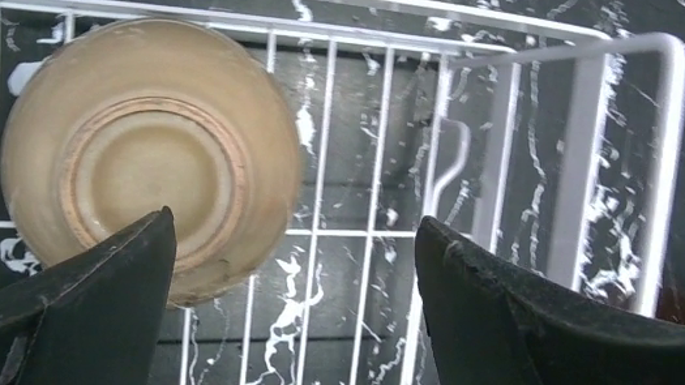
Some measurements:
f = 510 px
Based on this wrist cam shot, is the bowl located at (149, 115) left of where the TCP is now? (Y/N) Y
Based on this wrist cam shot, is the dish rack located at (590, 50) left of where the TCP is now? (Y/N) N
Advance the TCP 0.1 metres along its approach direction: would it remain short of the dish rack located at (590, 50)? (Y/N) N
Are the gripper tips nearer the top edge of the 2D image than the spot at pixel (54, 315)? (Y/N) Y
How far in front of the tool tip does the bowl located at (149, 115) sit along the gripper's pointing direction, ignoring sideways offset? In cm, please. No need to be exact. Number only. 2
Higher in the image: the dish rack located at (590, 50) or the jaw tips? the dish rack located at (590, 50)
